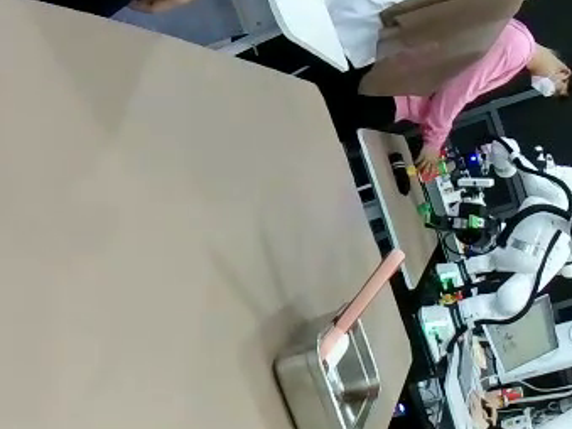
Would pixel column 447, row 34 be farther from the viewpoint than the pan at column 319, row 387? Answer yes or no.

yes

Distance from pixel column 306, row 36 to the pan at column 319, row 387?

99.0 centimeters

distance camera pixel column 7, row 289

32.8 centimeters

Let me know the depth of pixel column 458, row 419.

212.1 centimeters

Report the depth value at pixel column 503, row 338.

317.2 centimeters

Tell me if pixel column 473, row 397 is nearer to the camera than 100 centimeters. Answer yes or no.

no

